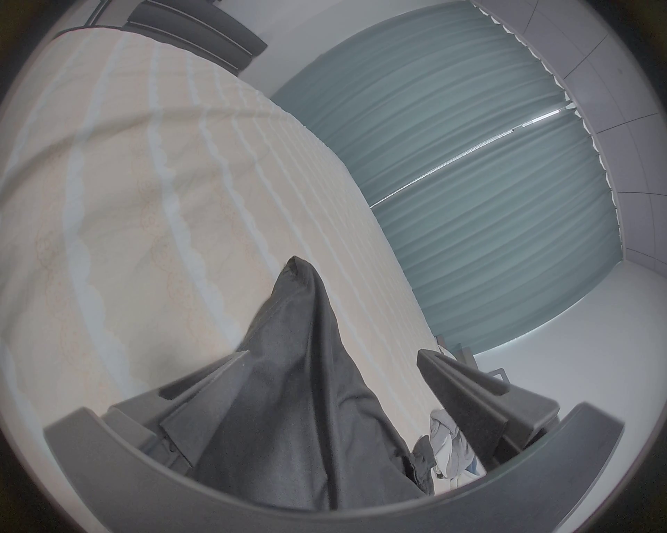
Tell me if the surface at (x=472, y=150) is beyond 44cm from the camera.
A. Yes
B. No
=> A
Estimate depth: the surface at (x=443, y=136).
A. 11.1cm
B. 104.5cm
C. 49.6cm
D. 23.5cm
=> B
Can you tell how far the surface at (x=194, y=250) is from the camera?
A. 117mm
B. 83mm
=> A
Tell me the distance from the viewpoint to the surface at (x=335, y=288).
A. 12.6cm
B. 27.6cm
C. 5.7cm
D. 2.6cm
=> B
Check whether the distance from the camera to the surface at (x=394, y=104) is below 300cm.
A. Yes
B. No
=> A
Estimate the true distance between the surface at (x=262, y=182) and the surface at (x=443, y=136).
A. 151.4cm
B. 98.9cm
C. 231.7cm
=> A
